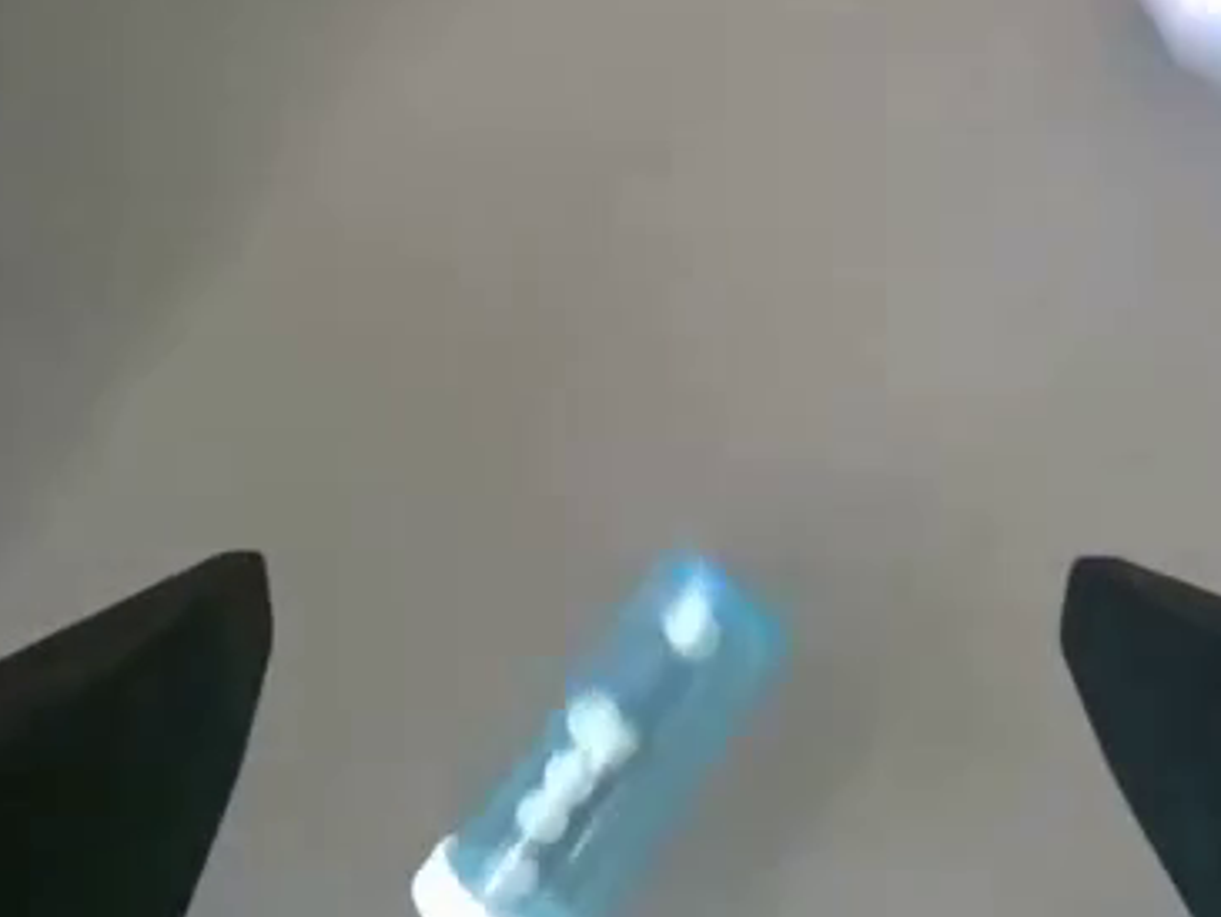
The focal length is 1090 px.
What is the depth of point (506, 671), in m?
0.171
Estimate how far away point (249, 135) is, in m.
0.165
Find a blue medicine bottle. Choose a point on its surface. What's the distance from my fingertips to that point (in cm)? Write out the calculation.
Where the fingertips would meet: at (675, 602), depth ≈ 11.0 cm
Blue medicine bottle: at (600, 764), depth ≈ 15.7 cm
Ahead = object depth - fingertip depth = 15.7 - 11.0 = 4.7 cm
Right of the fingertips ≈ -0.6 cm
Down from the fingertips ≈ 3.2 cm
Distance = sqrt(ahead^2 + right^2 + down^2) = sqrt(4.7^2 + (-0.6)^2 + 3.2^2) = 5.7 cm
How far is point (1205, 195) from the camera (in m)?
0.172
